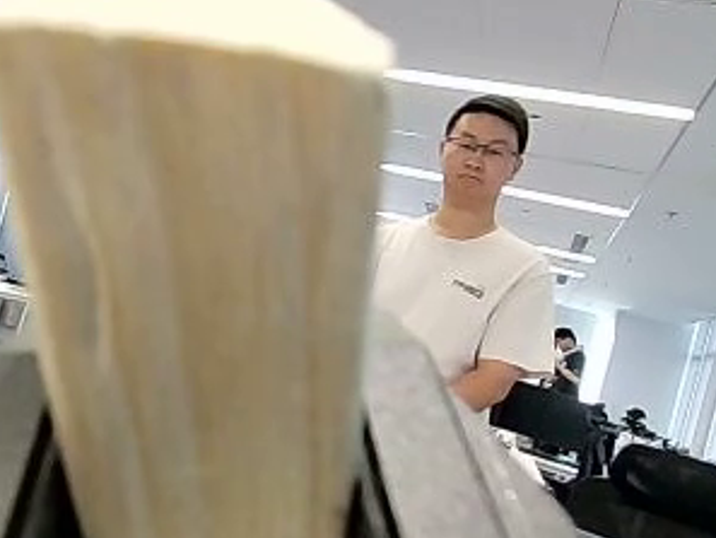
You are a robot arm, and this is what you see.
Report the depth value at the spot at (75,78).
Maybe 0.053 m.

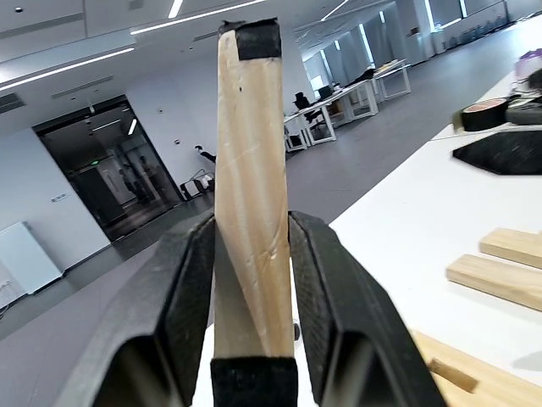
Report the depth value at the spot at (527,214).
Maybe 0.340 m.

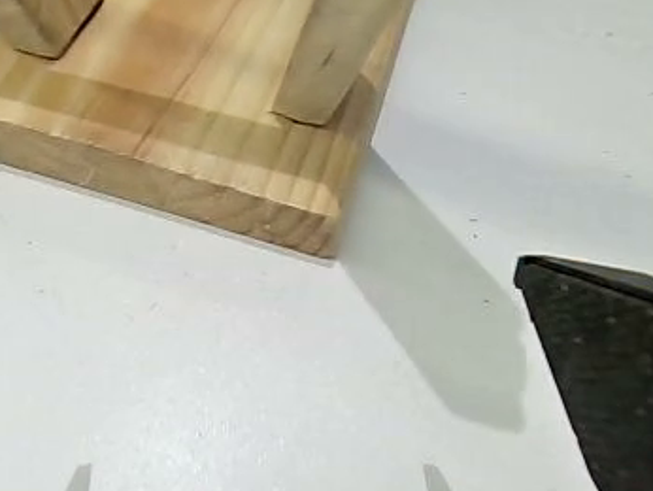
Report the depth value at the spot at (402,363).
Maybe 0.175 m.

